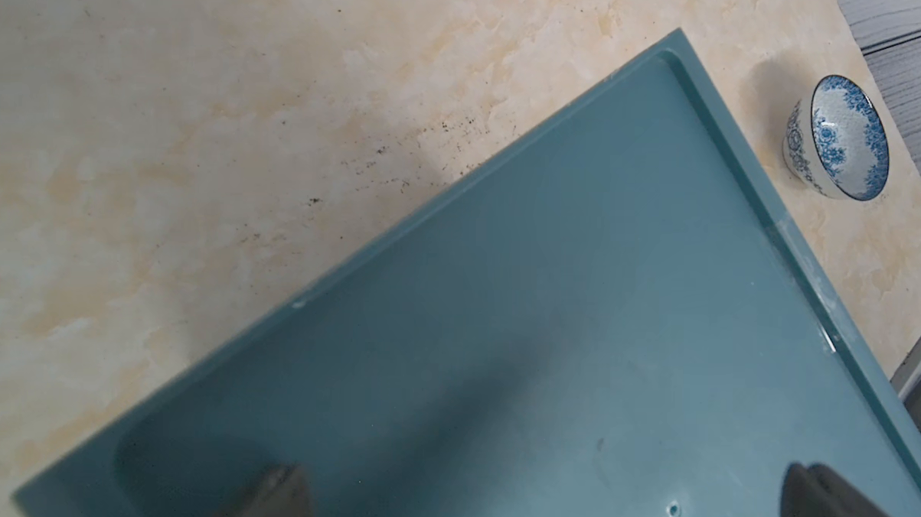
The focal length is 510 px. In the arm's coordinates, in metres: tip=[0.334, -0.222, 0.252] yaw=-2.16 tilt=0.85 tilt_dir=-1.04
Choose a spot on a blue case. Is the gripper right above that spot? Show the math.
Blue case: pixel (545, 392)
Where the gripper would land: (484, 454)
Gap right in the image ≈ 0.015 m
Gap up in the image ≈ 0.011 m
Image right, in the arm's axes = (cos(yaw), sin(yaw)) = (cos(-2.16), sin(-2.16)) = (-0.556, -0.831)
Image up, in the arm's axes = (-sin(yaw), cos(yaw)) = (0.831, -0.556)
Move = gap right · image right + gap up · image up = 0.015 · (-0.556, -0.831) + 0.011 · (0.831, -0.556) = (0.001, -0.019) m
Goal = tip + move = (0.334, -0.222) + (0.001, -0.019) = (0.335, -0.241) m
Length of the move = √(0.001² + (-0.019)²) = 0.019 m
Lined up (within 0.02 m)? 0.019 < 0.02, so yes
